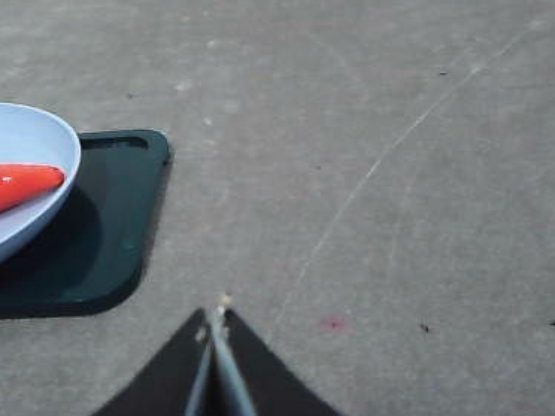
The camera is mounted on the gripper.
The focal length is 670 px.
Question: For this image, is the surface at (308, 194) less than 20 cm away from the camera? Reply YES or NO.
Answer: NO

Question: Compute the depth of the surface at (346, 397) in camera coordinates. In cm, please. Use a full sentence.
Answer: Looking through the camera, the surface at (346, 397) is about 26.0 cm away.

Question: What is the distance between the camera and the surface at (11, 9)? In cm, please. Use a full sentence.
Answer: From the viewpoint of this photo, the surface at (11, 9) is 68.1 cm away.

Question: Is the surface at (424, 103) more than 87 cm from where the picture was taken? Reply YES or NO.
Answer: NO

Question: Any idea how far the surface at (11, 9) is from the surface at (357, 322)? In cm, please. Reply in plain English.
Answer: Straight-line distance, the surface at (11, 9) to the surface at (357, 322): 56.1 cm.

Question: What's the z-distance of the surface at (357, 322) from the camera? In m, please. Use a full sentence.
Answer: Looking through the camera, the surface at (357, 322) is about 0.292 m away.

